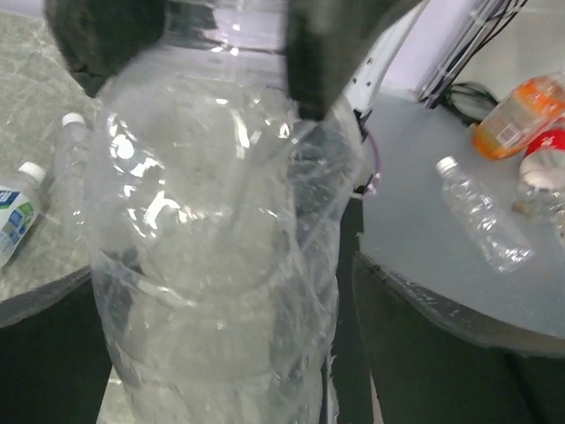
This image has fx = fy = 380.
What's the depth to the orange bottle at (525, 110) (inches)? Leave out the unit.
27.4

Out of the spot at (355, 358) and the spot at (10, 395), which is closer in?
spot at (10, 395)

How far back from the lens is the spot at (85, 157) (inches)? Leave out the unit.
19.2

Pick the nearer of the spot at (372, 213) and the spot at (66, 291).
spot at (66, 291)

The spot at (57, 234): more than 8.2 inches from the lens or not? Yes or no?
yes

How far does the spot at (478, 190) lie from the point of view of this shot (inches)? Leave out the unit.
25.6

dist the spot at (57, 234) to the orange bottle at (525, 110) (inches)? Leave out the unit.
30.7

